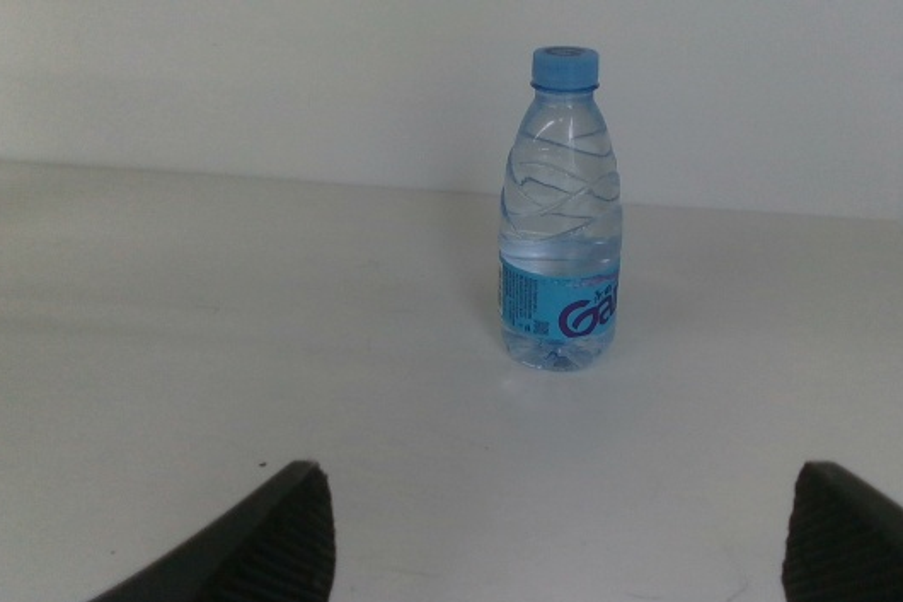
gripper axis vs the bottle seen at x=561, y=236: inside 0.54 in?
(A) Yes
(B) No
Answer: B
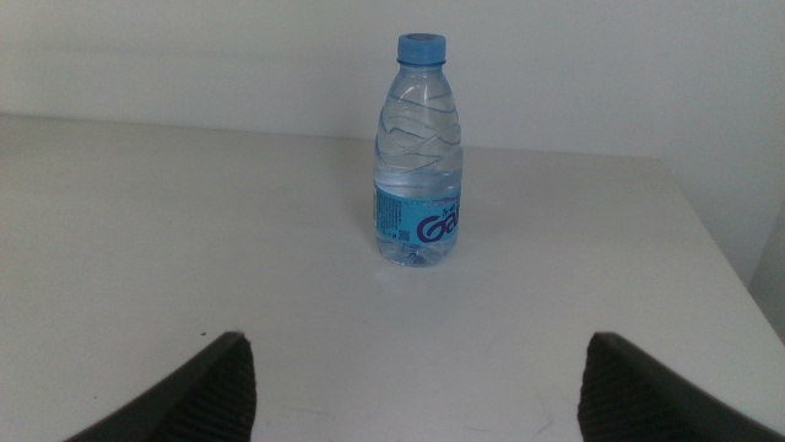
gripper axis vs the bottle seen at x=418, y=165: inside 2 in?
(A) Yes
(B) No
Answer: A
